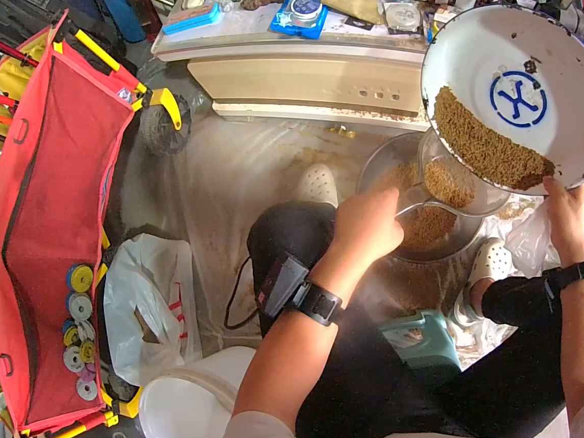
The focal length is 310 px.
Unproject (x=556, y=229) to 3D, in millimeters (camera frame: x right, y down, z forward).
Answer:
(328, 14, 291)

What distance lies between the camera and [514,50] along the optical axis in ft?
0.887

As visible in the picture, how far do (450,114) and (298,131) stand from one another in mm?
588

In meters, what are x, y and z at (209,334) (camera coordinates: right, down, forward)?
(-0.266, 0.347, 0.896)

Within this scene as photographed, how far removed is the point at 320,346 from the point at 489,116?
38.2 cm

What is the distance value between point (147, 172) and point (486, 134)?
3.392 ft

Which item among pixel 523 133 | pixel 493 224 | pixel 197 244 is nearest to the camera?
pixel 523 133

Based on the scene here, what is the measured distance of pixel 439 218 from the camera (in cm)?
79.3

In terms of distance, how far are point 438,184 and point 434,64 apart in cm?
21.8

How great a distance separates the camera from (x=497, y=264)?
69.7 cm

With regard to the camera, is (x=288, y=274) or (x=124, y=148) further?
(x=124, y=148)

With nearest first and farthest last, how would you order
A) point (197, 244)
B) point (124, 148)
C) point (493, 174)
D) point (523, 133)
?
point (523, 133) → point (493, 174) → point (197, 244) → point (124, 148)

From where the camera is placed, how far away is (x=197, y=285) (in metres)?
0.931

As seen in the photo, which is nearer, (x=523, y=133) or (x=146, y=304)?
(x=523, y=133)

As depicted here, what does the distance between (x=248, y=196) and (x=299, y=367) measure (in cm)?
68.3

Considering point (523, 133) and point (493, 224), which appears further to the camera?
point (493, 224)

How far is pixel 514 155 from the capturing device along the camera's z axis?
0.357 meters

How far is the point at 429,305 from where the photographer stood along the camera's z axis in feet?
2.584

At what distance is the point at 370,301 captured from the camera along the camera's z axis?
0.819 meters

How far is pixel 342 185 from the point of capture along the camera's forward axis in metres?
0.904

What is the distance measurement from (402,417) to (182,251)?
2.471ft

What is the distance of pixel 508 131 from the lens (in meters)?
0.350

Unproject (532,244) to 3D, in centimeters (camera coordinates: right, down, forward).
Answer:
(30.6, 3.5, 31.6)
